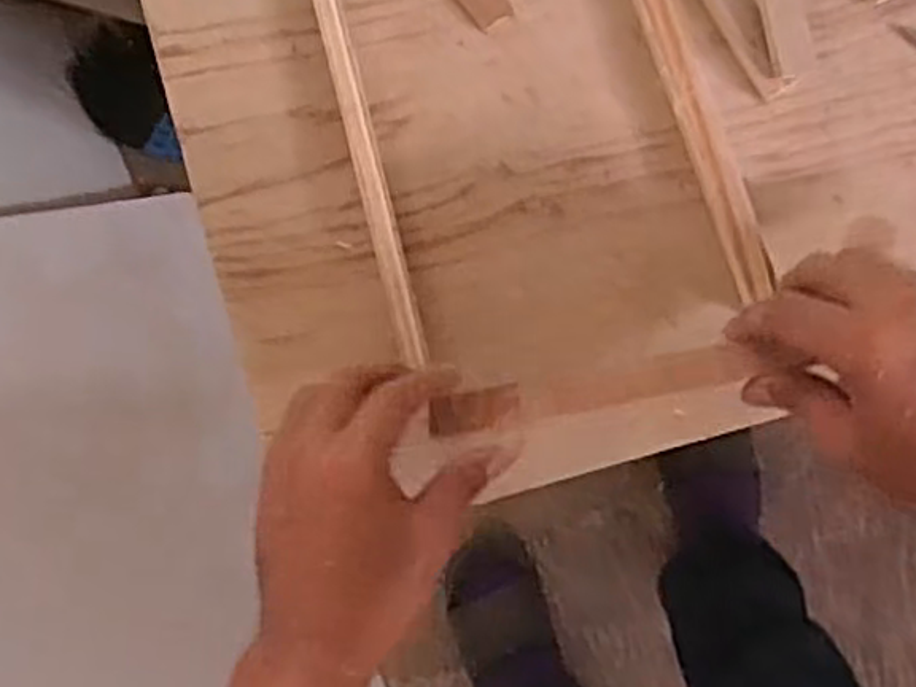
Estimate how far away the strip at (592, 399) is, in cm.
53.1
